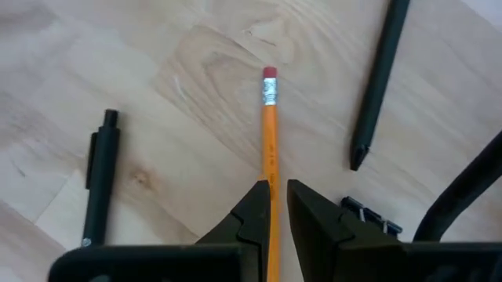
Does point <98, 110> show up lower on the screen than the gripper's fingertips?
No.
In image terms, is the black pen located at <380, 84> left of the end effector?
no
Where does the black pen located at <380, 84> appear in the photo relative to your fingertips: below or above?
The black pen located at <380, 84> appears above the fingertips in the photo.
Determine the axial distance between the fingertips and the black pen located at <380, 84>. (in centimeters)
Roughly 3.6 centimeters ahead of the tips.
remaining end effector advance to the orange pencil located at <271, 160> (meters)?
Still 0.025 meters.
